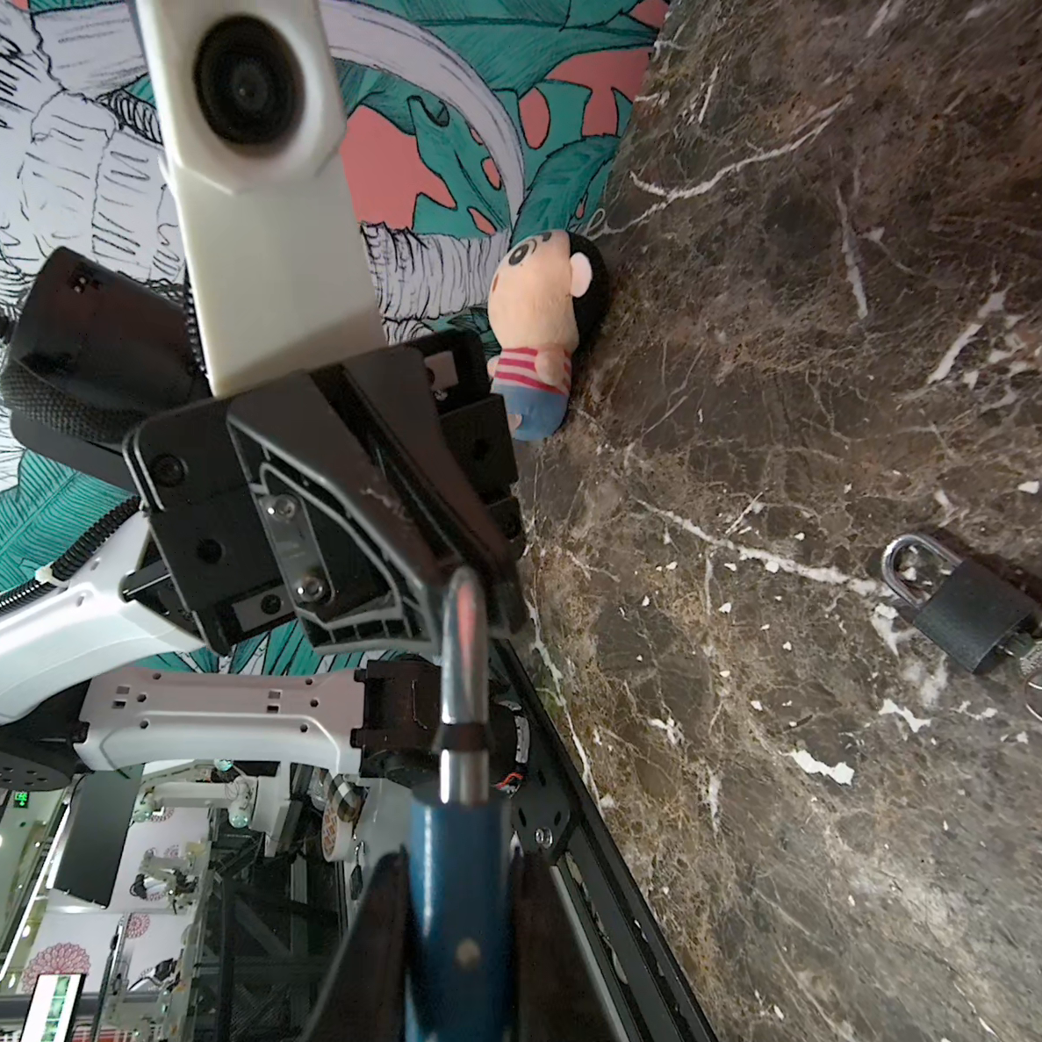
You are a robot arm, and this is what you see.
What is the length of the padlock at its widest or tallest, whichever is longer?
0.060 m
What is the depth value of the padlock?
0.221 m
